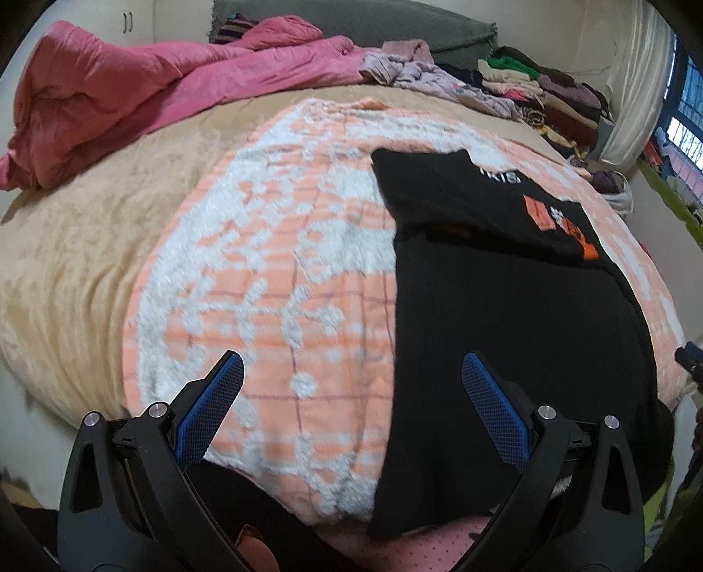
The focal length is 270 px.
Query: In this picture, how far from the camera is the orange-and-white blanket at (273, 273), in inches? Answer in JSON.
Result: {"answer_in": 8.2}
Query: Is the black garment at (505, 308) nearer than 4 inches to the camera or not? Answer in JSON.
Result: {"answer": false}
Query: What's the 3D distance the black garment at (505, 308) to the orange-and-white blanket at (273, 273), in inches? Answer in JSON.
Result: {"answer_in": 7.9}
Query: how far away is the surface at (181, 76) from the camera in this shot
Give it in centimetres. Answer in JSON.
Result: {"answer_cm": 48.4}
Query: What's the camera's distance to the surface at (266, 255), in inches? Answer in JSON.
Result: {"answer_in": 8.7}
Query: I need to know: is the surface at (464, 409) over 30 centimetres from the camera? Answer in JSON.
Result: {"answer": false}
